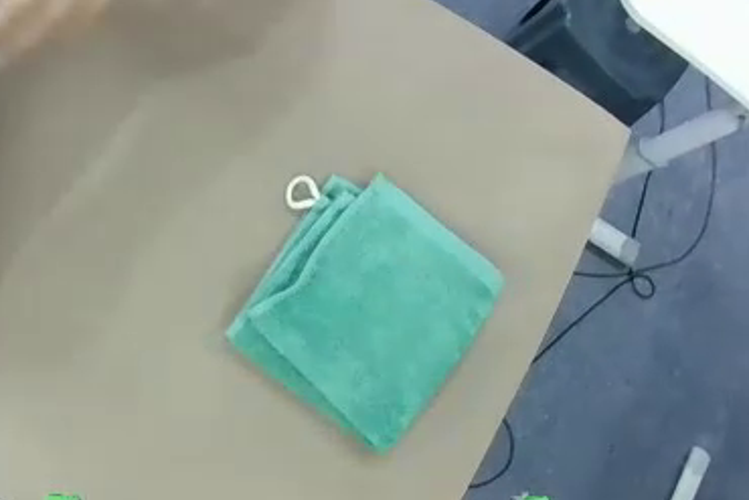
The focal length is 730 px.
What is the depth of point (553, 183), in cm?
67.1
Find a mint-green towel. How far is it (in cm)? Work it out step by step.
Pixel: (373, 300)
Endpoints: (304, 400), (431, 217)
Size in pixels = sqrt((431 - 304)**2 + (400 - 217)**2) = 223 px
Actual size ~ 19.3 cm
Distance = focal length * actual size / size in pixels = 730 * 19.3 / 223 = 63.2 cm
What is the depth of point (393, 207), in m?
0.630
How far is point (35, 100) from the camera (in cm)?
61.6
